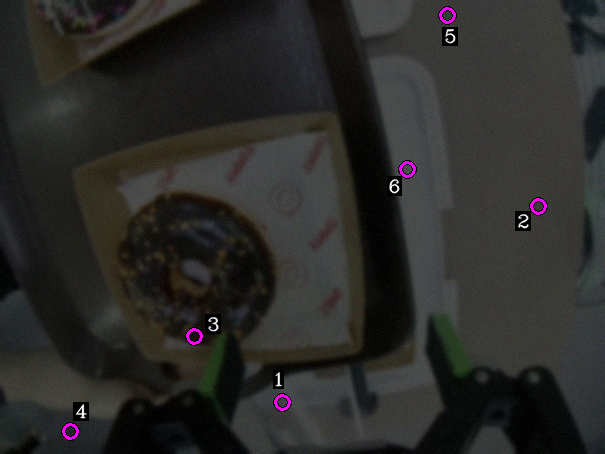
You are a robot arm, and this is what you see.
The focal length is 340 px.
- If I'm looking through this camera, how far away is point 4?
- 208.9 cm
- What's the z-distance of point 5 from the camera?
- 31.8 cm
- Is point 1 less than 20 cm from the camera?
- no
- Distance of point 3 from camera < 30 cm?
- yes
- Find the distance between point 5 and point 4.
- 340.2 cm
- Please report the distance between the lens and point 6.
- 37.7 cm
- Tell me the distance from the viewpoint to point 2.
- 39.5 cm
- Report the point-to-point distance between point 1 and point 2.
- 49.1 cm
